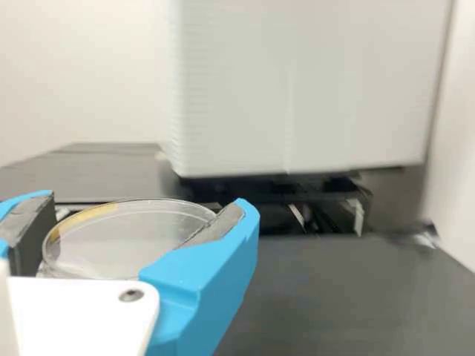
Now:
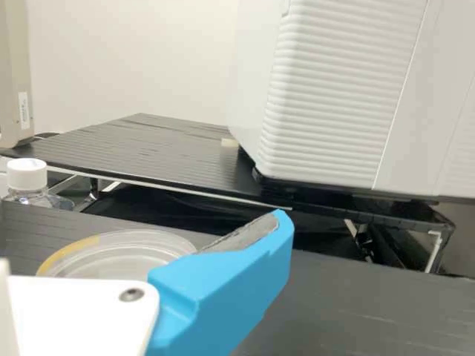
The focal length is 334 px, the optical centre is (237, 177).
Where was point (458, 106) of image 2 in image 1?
[347, 83]
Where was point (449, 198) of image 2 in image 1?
[361, 170]
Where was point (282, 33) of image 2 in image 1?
[170, 37]
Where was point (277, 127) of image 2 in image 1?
[184, 127]
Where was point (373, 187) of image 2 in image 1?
[288, 171]
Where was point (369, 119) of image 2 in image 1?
[269, 107]
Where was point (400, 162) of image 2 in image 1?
[307, 144]
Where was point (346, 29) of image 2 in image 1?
[228, 26]
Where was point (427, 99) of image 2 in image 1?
[317, 81]
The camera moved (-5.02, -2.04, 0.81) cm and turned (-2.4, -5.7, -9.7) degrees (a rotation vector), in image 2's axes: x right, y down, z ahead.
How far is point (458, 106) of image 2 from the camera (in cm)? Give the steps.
Same point in image 1: (347, 83)
Lens distortion: small
With the camera's turn undone = (347, 83) rotated by (2.4, 5.7, 9.7) degrees = (403, 87)
Disparity in x = 403 − 458 = -55 px
Pixels from centre = 403 − 237 = 166 px
Depth = (focal length × move right − pixels from centre × move ahead) / disparity = (334 × (-5.02) − 166 × 0.81) / (-55) = (-1676.68 − 134.46) / (-55) = -1811.14 / (-55) = 32.9 cm
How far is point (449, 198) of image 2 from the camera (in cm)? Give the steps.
Same point in image 1: (361, 170)
Lens distortion: small
With the camera's turn undone = (361, 170) rotated by (2.4, 5.7, 9.7) degrees = (401, 180)
Disparity in x = 401 − 449 = -48 px
Pixels from centre = 401 − 237 = 164 px
Depth = (focal length × move right − pixels from centre × move ahead) / disparity = (334 × (-5.02) − 164 × 0.81) / (-48) = (-1676.68 − 132.84) / (-48) = -1809.52 / (-48) = 37.7 cm
